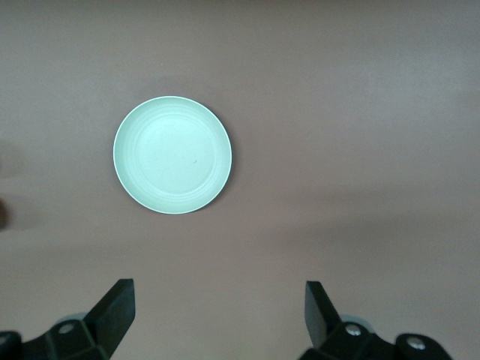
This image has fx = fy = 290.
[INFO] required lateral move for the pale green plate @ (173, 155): left
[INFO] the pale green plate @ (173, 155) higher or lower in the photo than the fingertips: higher
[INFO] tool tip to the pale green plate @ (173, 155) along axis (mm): 426
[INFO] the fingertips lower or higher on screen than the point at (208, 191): lower
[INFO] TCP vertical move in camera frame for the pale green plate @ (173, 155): up
